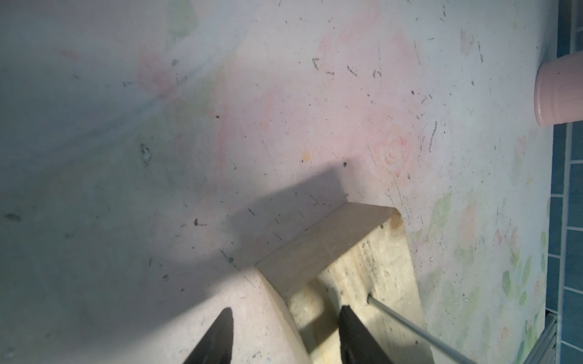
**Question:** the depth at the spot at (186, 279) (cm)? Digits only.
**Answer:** 10.0

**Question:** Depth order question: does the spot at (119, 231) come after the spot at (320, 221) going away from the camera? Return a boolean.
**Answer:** False

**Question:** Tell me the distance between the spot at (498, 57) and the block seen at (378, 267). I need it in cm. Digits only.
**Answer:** 30.7

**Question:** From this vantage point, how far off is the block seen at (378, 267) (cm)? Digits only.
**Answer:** 10.4

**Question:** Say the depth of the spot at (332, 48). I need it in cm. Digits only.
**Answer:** 13.0

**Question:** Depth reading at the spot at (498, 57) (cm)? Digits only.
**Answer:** 24.0

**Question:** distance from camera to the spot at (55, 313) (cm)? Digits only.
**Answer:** 7.9

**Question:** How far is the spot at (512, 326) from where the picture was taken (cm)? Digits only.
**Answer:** 33.2

